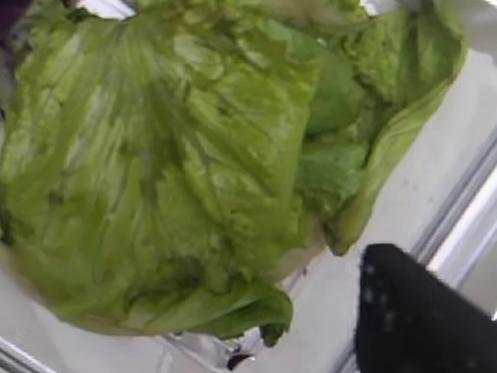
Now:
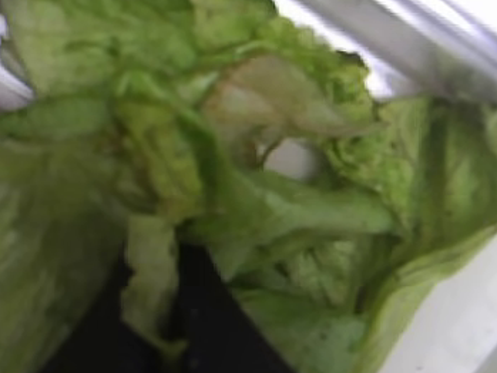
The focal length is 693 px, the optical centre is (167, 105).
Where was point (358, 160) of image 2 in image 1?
[359, 53]
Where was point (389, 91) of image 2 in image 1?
[379, 11]
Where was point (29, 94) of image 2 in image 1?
[134, 14]
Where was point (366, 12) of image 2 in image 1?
out of view
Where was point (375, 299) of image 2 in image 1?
[373, 142]
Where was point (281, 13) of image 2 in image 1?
out of view
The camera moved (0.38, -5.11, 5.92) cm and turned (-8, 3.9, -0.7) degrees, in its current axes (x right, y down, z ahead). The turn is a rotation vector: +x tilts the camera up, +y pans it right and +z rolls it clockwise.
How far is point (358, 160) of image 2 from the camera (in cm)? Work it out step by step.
Same point in image 1: (359, 53)
Lens distortion: small
Without the rotation = (359, 53) rotated by (8, -3.9, 0.7) degrees = (314, -42)
Parallax in y = -42 - 160 = -202 px
Pixels from centre = -42 - 105 = -147 px
Depth = (focal length * move down - pixels from centre * move ahead) / parallax = (693 * (-5.11) - (-147) * 5.92) / (-202) = (-3541.23 - (-870.24)) / (-202) = -2670.99 / (-202) = 13.2 cm
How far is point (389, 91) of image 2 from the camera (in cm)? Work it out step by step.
Same point in image 1: (379, 11)
Lens distortion: small
Without the rotation = (379, 11) rotated by (8, -3.9, 0.7) degrees = (335, -85)
Parallax in y = -85 - 91 = -176 px
Pixels from centre = -85 - 105 = -190 px
Depth = (focal length * move down - pixels from centre * move ahead) / parallax = (693 * (-5.11) - (-190) * 5.92) / (-176) = (-3541.23 - (-1124.8)) / (-176) = -2416.43 / (-176) = 13.7 cm
